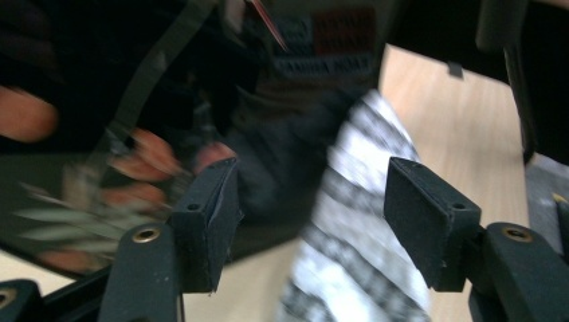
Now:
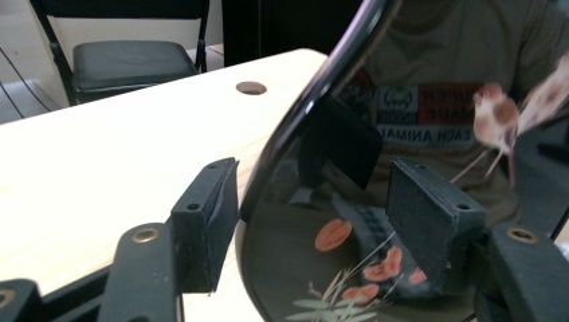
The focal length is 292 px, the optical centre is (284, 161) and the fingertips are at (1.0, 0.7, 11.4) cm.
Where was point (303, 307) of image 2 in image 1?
[43, 220]
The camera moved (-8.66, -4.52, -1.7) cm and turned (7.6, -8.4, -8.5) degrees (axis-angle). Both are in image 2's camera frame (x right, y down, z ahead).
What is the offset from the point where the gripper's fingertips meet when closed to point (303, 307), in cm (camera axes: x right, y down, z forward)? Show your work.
Match in image 1: (43, 220)
Lens distortion: small
Corrected for the turn = (43, 220) rotated by (-7.6, 8.4, 8.5) degrees = (94, 222)
Parallax in x = 94 - 303 = -209 px
Pixels from centre = 94 - 284 = -190 px
Depth = (focal length * move right - pixels from centre * move ahead) / parallax = (292 * (-8.66) - (-190) * (-1.7)) / (-209) = (-2528.72 - 323) / (-209) = -2851.72 / (-209) = 13.6 cm
Right of the camera = (x - centre x) * depth / focal length = (303 - 284) * 13.6 / 292 = 0.9 cm
Down from the camera = (y - centre y) * depth / focal length = (307 - 161) * 13.6 / 292 = 6.8 cm
From the fingertips = (right, down, depth) - fingertips = (0.9, 6.8, 13.6) - (1.0, 0.7, 11.4) = (-0.1, 6.1, 2.2) cm
Between the fingers? no
